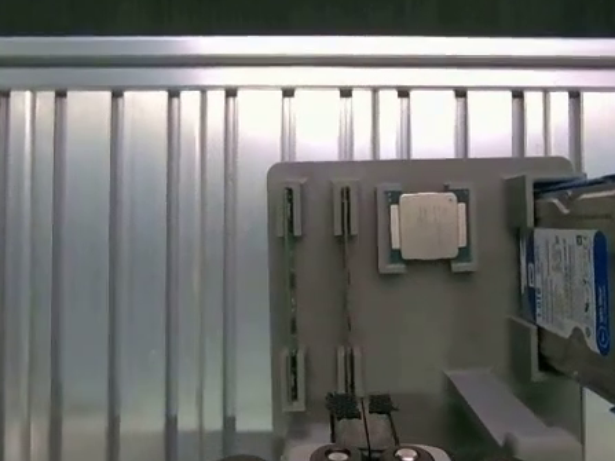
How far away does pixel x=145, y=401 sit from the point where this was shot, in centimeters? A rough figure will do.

38

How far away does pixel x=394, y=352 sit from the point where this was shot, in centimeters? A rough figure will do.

36

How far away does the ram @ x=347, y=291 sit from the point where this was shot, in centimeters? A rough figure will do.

36

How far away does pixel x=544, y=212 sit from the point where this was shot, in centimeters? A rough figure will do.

31

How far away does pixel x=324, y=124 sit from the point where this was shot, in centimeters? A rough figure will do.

37

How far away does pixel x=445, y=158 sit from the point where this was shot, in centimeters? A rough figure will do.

36

